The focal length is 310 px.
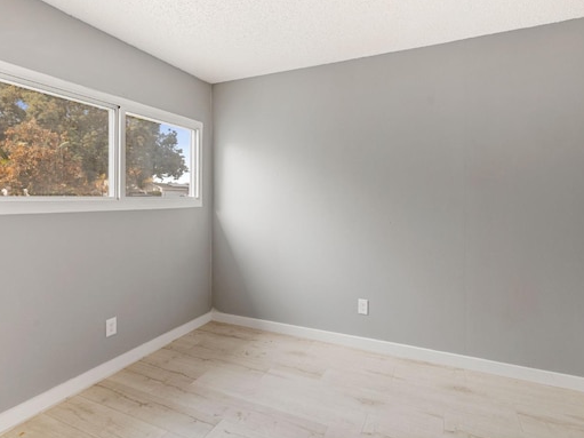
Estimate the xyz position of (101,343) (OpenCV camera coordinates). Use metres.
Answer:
(-1.33, 0.87, 2.27)

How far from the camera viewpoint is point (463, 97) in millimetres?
2208

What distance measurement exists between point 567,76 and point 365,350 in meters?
2.48

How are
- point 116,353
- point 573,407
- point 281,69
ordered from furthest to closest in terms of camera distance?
1. point 281,69
2. point 116,353
3. point 573,407

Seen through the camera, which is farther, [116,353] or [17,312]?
[116,353]

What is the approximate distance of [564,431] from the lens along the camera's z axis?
163 cm

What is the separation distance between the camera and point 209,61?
267cm

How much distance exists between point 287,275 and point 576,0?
278 centimetres

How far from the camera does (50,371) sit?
6.55 ft

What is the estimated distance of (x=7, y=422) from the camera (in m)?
1.79

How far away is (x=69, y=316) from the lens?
6.83 ft

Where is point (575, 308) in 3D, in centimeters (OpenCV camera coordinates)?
(188, 59, 196)

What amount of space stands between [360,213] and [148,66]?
2.12 meters

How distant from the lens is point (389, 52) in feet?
7.92

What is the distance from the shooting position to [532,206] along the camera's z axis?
204 centimetres

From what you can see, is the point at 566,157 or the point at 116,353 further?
the point at 116,353

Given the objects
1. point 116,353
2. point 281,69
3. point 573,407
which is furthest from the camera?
point 281,69

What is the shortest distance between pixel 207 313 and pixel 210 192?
125cm

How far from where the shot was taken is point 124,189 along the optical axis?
2.41 meters

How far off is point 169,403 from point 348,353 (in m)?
1.35

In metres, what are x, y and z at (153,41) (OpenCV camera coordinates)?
(-1.03, -1.34, 2.34)

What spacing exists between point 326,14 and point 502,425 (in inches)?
104
